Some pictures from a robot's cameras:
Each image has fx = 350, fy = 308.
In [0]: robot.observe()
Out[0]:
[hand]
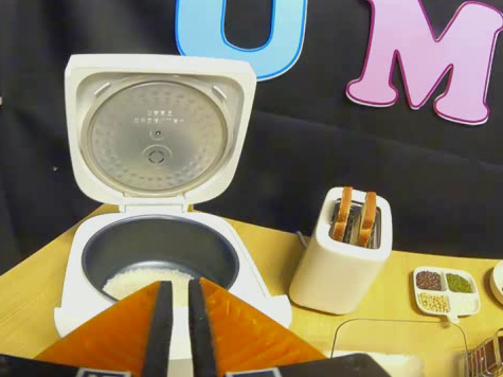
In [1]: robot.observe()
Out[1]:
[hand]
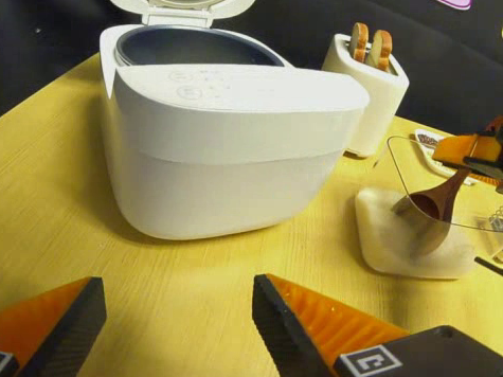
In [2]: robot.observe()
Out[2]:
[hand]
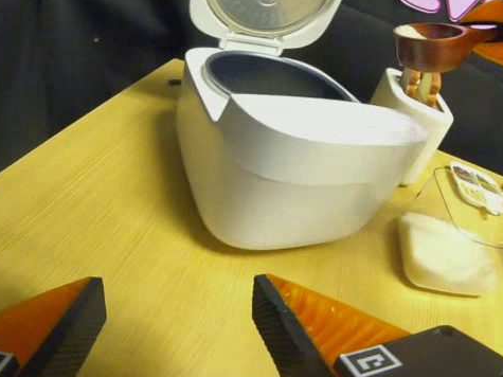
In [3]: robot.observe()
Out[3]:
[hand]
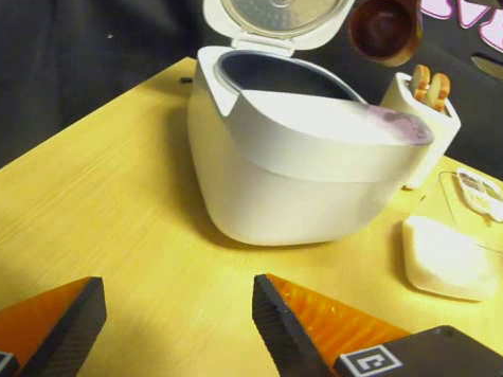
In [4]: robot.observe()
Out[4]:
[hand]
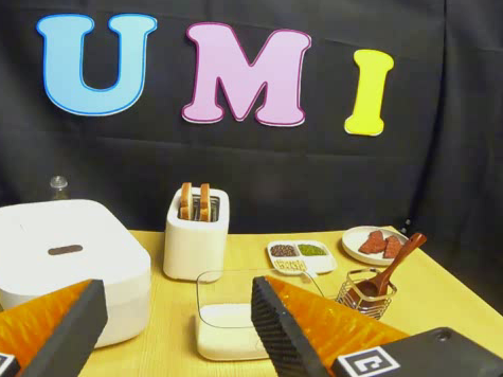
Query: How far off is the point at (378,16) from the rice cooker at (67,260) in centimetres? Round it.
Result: 105cm.
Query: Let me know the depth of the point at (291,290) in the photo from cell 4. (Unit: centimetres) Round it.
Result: 14cm.
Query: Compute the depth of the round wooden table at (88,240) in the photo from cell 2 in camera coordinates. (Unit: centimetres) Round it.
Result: 32cm.
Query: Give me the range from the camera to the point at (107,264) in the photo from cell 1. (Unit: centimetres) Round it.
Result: 29cm.
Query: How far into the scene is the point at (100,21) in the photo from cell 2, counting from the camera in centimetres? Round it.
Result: 70cm.
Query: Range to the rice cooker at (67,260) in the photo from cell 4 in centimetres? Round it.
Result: 38cm.
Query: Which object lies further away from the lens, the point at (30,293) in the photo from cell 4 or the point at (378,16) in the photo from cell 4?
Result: The point at (378,16) in the photo from cell 4.
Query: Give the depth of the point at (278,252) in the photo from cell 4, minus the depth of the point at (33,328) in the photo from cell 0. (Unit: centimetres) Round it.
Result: 41cm.
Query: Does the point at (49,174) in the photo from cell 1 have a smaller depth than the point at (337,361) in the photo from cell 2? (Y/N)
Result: N.
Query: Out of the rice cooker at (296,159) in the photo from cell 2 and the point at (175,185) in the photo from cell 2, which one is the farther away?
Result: The point at (175,185) in the photo from cell 2.
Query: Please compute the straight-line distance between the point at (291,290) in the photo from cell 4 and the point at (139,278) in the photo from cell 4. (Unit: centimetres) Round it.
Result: 33cm.
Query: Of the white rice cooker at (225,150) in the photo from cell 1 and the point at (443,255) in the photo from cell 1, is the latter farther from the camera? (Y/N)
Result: Y.
